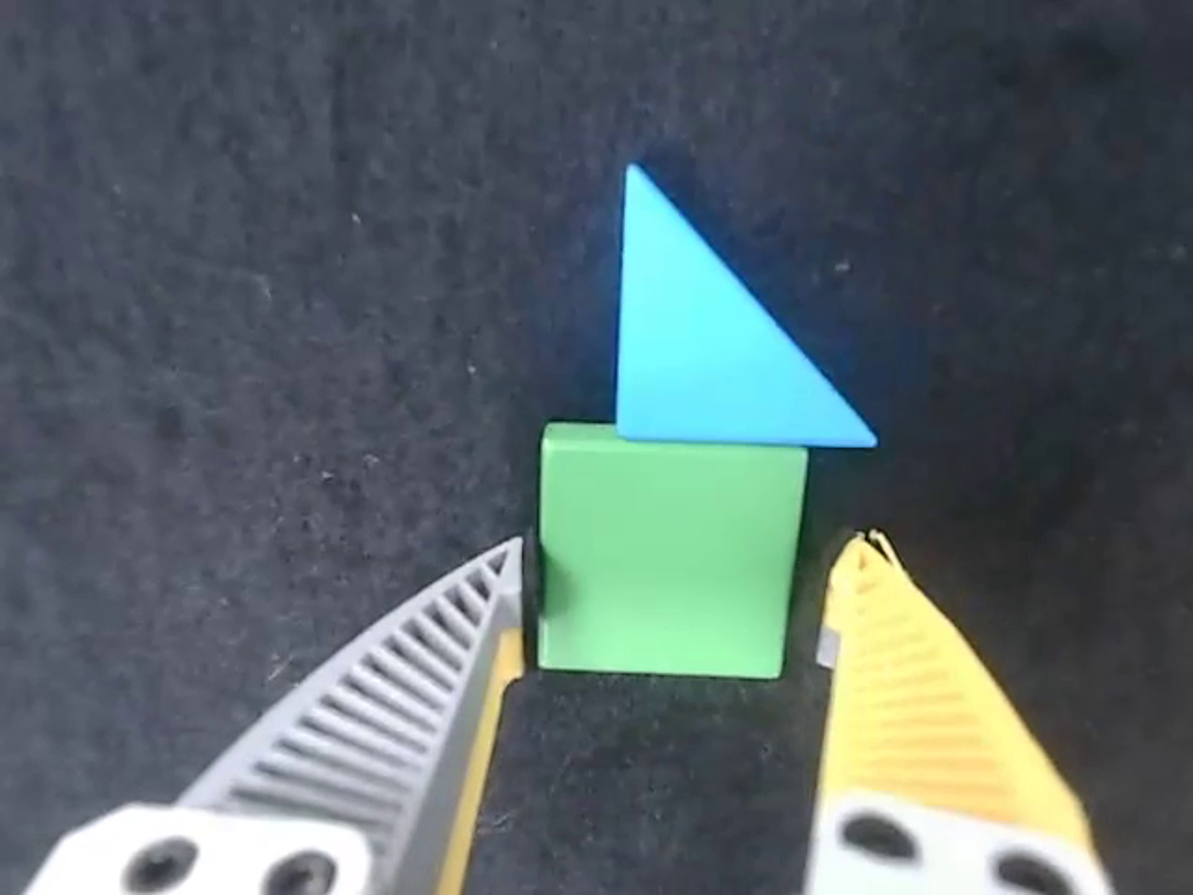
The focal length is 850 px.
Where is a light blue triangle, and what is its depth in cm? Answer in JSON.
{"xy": [701, 334], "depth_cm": 10.8}
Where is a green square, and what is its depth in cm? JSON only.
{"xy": [670, 545], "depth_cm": 11.7}
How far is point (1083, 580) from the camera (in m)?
0.123
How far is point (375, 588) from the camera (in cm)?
12.7
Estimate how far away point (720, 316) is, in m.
0.107
